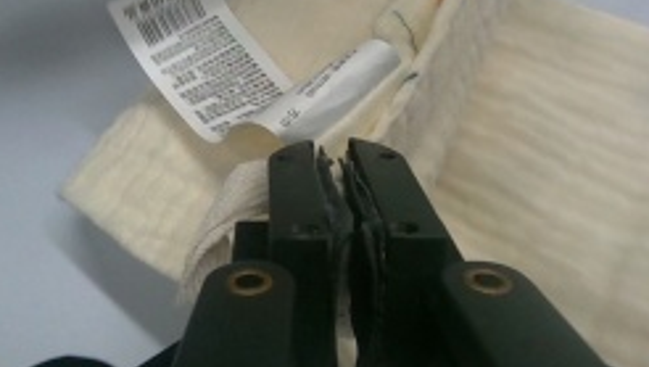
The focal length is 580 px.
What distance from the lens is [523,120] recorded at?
18.9 centimetres

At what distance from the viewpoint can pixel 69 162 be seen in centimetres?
19.2

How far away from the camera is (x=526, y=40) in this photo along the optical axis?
0.673 ft

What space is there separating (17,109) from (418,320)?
186mm

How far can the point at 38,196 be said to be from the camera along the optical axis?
0.19 metres

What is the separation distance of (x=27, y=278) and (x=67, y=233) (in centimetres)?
1.8

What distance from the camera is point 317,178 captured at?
0.10m

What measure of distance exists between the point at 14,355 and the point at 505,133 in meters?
0.16

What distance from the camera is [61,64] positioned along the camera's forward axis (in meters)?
0.21

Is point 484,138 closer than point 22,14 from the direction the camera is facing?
Yes

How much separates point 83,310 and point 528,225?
0.433ft

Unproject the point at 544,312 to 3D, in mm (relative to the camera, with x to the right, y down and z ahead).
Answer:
(24, 14, 66)

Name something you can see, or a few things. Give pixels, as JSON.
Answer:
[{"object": "white label", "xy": [201, 48]}]

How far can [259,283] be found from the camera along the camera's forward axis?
0.07 m

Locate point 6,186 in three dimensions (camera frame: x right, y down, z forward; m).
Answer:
(-0.109, 0.001, 0.189)

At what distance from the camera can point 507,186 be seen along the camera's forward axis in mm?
176

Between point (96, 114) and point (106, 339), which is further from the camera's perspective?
point (96, 114)
